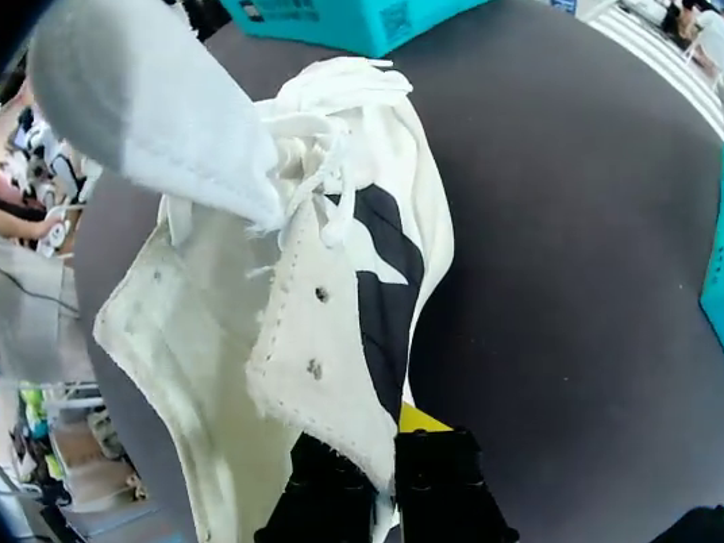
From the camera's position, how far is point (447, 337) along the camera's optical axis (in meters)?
0.18

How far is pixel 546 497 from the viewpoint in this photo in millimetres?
128

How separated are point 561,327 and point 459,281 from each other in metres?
0.08

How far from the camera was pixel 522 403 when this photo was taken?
0.15m

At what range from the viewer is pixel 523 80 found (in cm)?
20.3

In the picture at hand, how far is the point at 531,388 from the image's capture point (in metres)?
0.15

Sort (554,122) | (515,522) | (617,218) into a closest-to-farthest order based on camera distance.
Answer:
(515,522)
(617,218)
(554,122)

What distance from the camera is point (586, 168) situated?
0.563ft

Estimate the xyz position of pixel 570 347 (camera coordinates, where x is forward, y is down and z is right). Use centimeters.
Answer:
(15.3, 5.0, 14.4)

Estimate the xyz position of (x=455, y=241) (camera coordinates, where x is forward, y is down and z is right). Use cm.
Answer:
(19.2, -2.2, 6.6)

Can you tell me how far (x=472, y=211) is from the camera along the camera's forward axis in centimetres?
19.3

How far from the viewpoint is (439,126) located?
21.5 cm

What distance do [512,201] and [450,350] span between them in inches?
4.66

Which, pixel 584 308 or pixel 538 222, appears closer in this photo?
pixel 584 308

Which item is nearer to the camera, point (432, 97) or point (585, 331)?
point (585, 331)

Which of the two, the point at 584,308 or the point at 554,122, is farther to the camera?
the point at 554,122

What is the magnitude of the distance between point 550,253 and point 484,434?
0.14 m

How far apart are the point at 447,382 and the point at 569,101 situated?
0.934 feet

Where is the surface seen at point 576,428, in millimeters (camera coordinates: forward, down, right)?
(137, 110, 152)

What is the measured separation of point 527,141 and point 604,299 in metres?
0.14

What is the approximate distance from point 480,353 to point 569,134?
208mm

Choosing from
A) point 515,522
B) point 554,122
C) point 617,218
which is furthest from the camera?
point 554,122

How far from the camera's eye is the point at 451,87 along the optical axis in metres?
0.22
